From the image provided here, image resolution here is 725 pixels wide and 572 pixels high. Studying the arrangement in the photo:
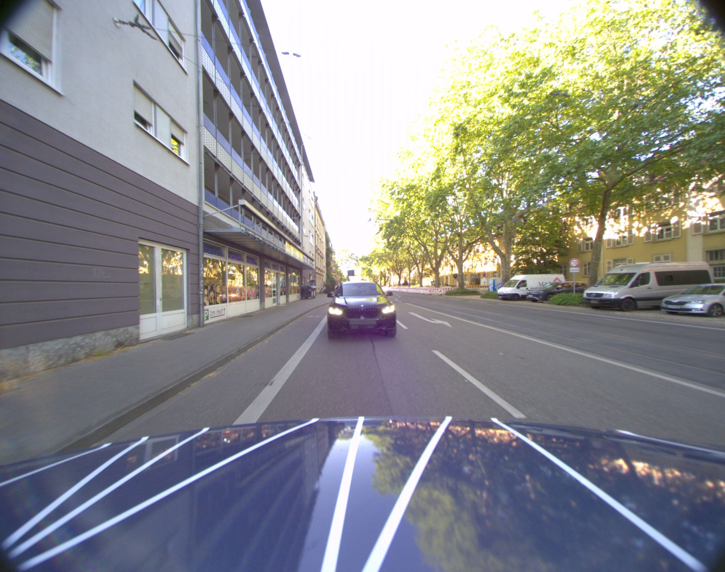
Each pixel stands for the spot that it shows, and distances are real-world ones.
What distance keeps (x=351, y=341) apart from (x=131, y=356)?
508 centimetres

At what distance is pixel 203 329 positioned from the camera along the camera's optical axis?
28.0ft

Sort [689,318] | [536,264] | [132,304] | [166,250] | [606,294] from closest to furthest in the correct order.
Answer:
[132,304] → [166,250] → [689,318] → [606,294] → [536,264]

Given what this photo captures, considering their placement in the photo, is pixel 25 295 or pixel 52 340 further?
pixel 52 340

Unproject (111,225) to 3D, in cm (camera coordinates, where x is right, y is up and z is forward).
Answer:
(-515, 123, 529)

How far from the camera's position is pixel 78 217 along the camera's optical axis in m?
4.63

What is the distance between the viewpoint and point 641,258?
2487cm

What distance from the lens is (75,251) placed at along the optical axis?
4.56 metres

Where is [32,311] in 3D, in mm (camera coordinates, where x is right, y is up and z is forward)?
(-5048, -392, 3933)

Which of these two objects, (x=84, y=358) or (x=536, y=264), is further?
(x=536, y=264)

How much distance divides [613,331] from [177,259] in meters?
13.7

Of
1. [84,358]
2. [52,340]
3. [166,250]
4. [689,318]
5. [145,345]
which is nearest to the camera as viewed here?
[52,340]

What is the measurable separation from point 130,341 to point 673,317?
20628 mm

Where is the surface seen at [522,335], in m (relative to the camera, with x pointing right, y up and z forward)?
(4.81, -1.50, 7.80)

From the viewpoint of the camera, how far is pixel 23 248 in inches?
151

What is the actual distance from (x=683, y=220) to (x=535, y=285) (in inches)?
506

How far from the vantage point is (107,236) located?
518 cm

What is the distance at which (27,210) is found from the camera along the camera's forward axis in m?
3.91

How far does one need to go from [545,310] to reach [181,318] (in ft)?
57.3

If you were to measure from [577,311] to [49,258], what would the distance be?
67.4 feet

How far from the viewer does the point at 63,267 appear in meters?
4.39

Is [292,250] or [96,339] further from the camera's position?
[292,250]

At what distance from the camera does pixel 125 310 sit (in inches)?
219
